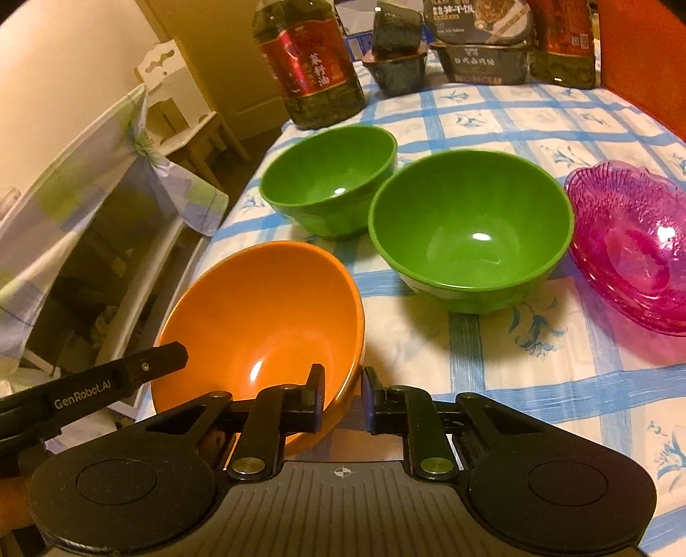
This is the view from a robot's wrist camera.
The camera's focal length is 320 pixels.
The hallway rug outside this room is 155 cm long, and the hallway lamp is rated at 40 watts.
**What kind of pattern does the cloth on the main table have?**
Blue checks with floral sprigs

**Less than 50 centimetres from the camera: is that where the orange bowl near (266, 326) is? Write 1 for yes and 0 for no.**
1

**Quick one: depth of the point at (257, 72)? [cm] Number only.**
159.3

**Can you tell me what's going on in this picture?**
A black gripper is holding the edge of a tilted bowl at a table set with other colourful bowls, with bottles and dark containers at the back.

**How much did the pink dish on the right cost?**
The photo can't tell me that.

**Given the point at (383, 505) and the point at (492, 385), return the one farther from the camera.**
point at (492, 385)

**Measured from the camera, is the point at (477, 76) farther than the point at (201, 208)? Write 1 for yes and 0 for no.**
0

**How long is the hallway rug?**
155 cm

